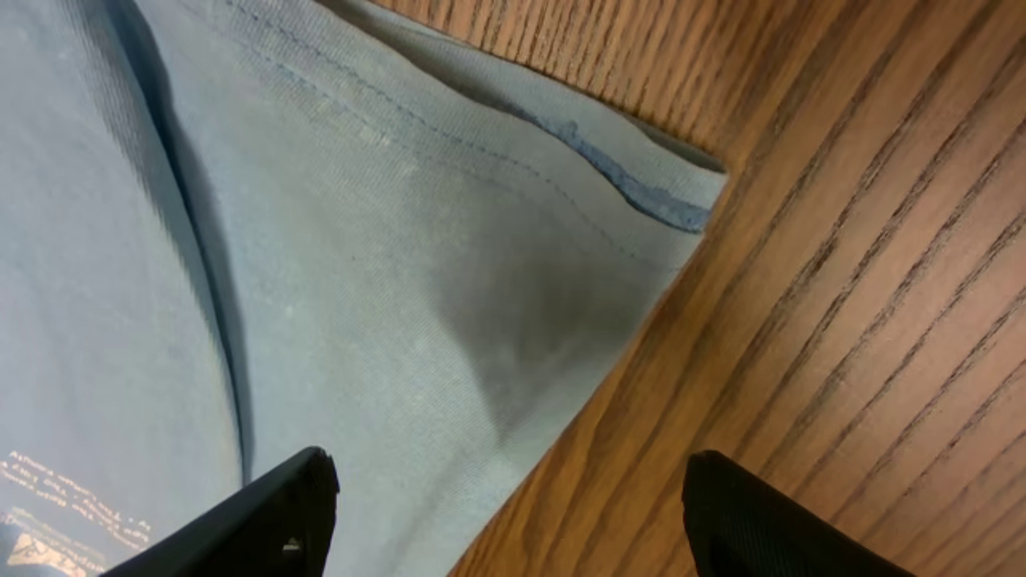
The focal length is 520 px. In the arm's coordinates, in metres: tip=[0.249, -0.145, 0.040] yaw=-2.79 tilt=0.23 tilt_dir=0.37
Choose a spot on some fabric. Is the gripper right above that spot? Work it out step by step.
Fabric: at (321, 241)
Where the gripper would land: (552, 340)
Offset right in the image ≈ -0.066 m
Offset up in the image ≈ 0.022 m
Image right, in the arm's axes = (cos(yaw), sin(yaw)) = (cos(-2.79), sin(-2.79)) = (-0.939, -0.344)
Image up, in the arm's axes = (-sin(yaw), cos(yaw)) = (0.344, -0.939)
Move = offset right × image right + offset up × image up = -0.066 × (-0.939, -0.344) + 0.022 × (0.344, -0.939) = (0.070, 0.002) m
New position = tip + move = (0.249, -0.145) + (0.070, 0.002) = (0.319, -0.143) m
Length of the move = √(0.070² + 0.002²) = 0.070 m
Lined up (within 0.02 m)? 0.070 ≥ 0.02, so no
